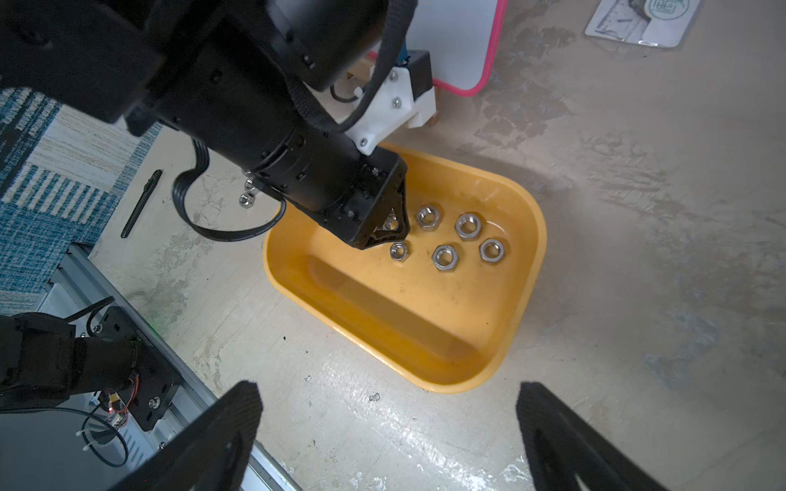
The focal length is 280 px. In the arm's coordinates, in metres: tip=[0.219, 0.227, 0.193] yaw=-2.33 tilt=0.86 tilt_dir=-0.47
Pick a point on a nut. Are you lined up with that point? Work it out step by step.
Nut: pixel (446, 256)
Spot straight below the gripper: (444, 373)
Error right in the image: about 0.002 m
Error up in the image: about 0.100 m
Image right, in the arm's axes = (cos(yaw), sin(yaw)) = (cos(-2.33), sin(-2.33)) = (-0.688, -0.725)
Image up, in the arm's axes = (-sin(yaw), cos(yaw)) = (0.725, -0.688)
Move = error right * image right + error up * image up = 0.002 * (-0.688, -0.725) + 0.100 * (0.725, -0.688) = (0.071, -0.070) m
Goal = tip + move = (0.219, 0.227) + (0.071, -0.070) = (0.290, 0.157) m
Distance to move = sqrt(0.071^2 + (-0.070)^2) = 0.100 m
Lined up (within 0.02 m)? 0.100 >= 0.02, so no
